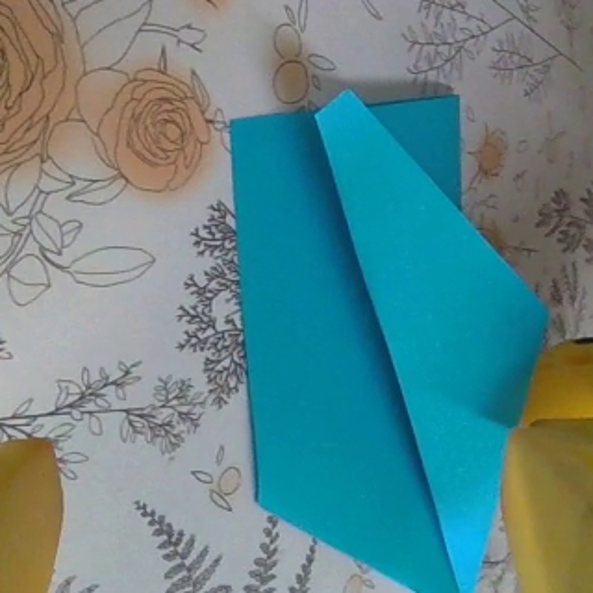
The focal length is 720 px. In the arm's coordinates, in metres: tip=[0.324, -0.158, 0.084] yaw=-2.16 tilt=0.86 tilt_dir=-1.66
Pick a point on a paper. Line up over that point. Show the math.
Paper: pixel (395, 334)
Going straight down, the gripper lands at: (31, 363)
Gap right in the picture ≈ 0.100 m
Gap up in the picture ≈ -0.010 m, after correcting for the viewing angle (in raw pixels, the point is above the landing spot)
Picture right, in the arm's axes = (cos(yaw), sin(yaw)) = (cos(-2.16), sin(-2.16)) = (-0.556, -0.831)
Picture up, in the arm's axes = (-sin(yaw), cos(yaw)) = (0.831, -0.556)
Move = gap right × picture right + gap up × picture up = 0.100 × (-0.556, -0.831) + (-0.010) × (0.831, -0.556) = (-0.064, -0.078) m
Target = tip + move = (0.324, -0.158) + (-0.064, -0.078) = (0.260, -0.236) m
Distance to move = √((-0.064)² + (-0.078)²) = 0.101 m
Lined up to begin with (within 0.02 m)? 0.101 ≥ 0.02, so no
